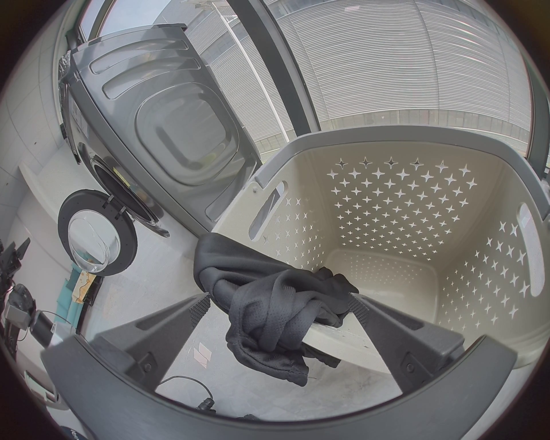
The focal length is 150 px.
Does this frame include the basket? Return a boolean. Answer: True
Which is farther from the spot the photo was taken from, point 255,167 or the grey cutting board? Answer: The camera can't see the grey cutting board from here.
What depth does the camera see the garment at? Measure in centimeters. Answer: Depth: 8.7 centimeters.
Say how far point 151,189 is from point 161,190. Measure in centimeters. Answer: Looks like 2.2 centimeters.
